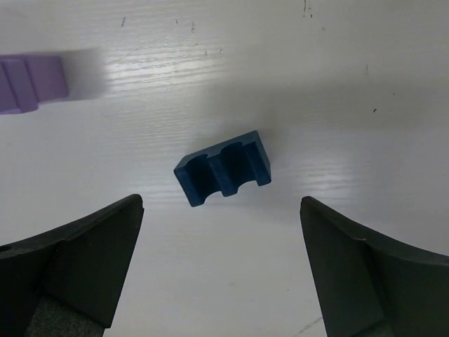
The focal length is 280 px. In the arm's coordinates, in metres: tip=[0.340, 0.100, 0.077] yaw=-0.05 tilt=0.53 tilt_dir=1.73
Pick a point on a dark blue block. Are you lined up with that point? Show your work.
Dark blue block: pixel (236, 161)
Going straight down, the gripper lands at: (229, 176)
Error right in the picture ~ 0.004 m
Error up in the picture ~ 0.007 m
Picture right, in the arm's axes = (cos(yaw), sin(yaw)) = (cos(-0.05), sin(-0.05)) = (0.999, -0.050)
Picture up, in the arm's axes = (-sin(yaw), cos(yaw)) = (0.050, 0.999)
Move = error right * picture right + error up * picture up = 0.004 * (0.999, -0.050) + 0.007 * (0.050, 0.999) = (0.004, 0.007) m
Goal = tip + move = (0.340, 0.100) + (0.004, 0.007) = (0.344, 0.107) m
Length of the move = sqrt(0.004**2 + 0.007**2) = 0.008 m
Lined up (within 0.02 m)? 0.008 < 0.02, so yes
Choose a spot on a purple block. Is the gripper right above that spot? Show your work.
Purple block: pixel (15, 68)
Going straight down, the gripper lands at: (229, 176)
Error right in the picture ~ -0.123 m
Error up in the picture ~ 0.069 m
Picture right, in the arm's axes = (cos(yaw), sin(yaw)) = (cos(-0.05), sin(-0.05)) = (0.999, -0.050)
Picture up, in the arm's axes = (-sin(yaw), cos(yaw)) = (0.050, 0.999)
Move = error right * picture right + error up * picture up = -0.123 * (0.999, -0.050) + 0.069 * (0.050, 0.999) = (-0.119, 0.075) m
Goal = tip + move = (0.340, 0.100) + (-0.119, 0.075) = (0.221, 0.175) m
Length of the move = sqrt((-0.119)**2 + 0.075**2) = 0.141 m
Lined up (within 0.02 m)? 0.141 >= 0.02, so no
